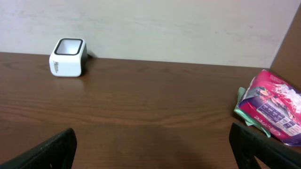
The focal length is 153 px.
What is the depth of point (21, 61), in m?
0.52
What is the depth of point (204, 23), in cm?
53.3
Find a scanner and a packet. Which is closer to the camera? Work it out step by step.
Scanner: pixel (69, 57), depth ≈ 42.0 cm
Packet: pixel (275, 109), depth ≈ 28.3 cm
Comparison: 28.3 < 42.0
Closer to the camera: packet
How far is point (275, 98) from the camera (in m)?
0.29
